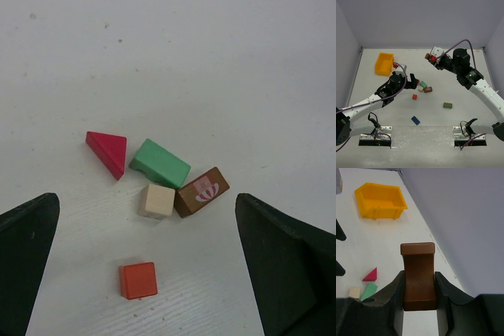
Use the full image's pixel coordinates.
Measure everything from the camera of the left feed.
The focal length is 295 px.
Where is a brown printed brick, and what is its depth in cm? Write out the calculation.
Pixel: (202, 192)
Edge pixels: (192, 181), (206, 204)
Apparent size = √((206 − 192)² + (204 − 181)²) = 27 px
Real size ≈ 3.0 cm
Depth = focal length × real size / apparent size = 295 × 3.0 / 27 = 32.8 cm
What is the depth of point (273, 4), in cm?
52.1
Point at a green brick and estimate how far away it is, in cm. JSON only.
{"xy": [160, 163], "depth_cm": 32.1}
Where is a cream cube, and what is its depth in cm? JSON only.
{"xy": [157, 201], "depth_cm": 30.5}
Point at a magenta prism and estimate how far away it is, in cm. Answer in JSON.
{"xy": [107, 152], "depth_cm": 30.5}
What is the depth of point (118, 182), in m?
0.332
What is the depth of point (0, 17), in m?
0.345
